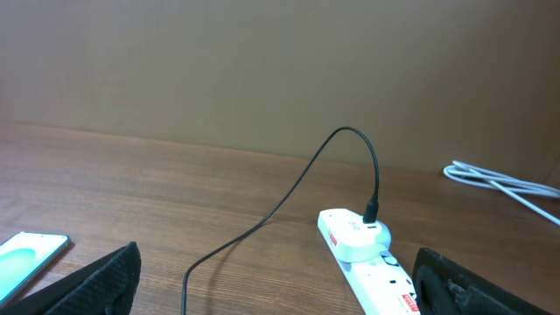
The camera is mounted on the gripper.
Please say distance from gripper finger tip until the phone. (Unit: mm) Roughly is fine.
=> Around 372 mm, I'd say.
